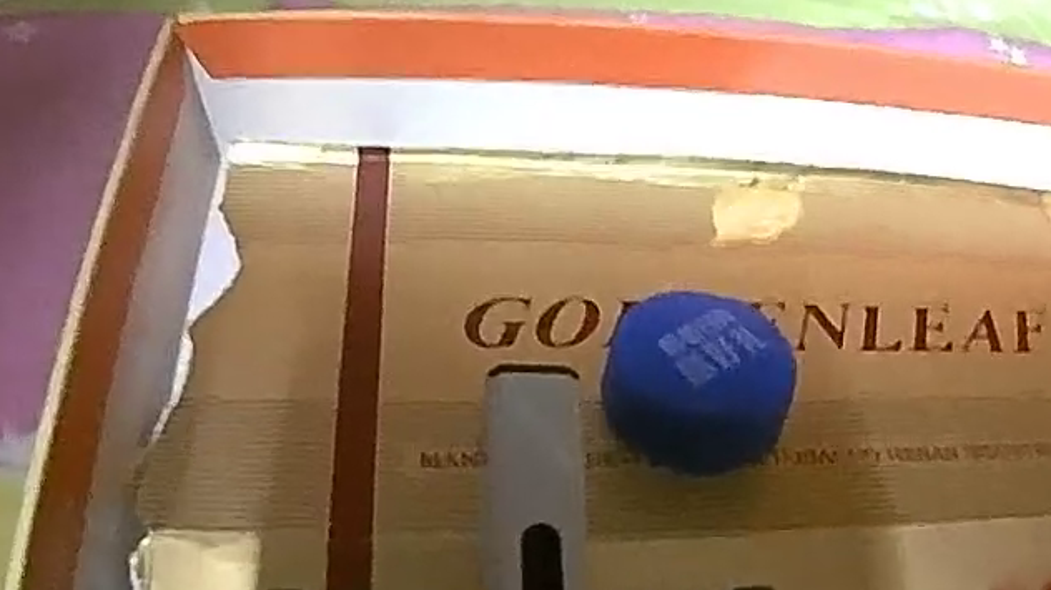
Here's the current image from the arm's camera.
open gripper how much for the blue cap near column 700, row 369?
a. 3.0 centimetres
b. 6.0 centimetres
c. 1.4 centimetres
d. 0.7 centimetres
a
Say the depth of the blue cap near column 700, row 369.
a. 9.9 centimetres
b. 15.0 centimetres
b
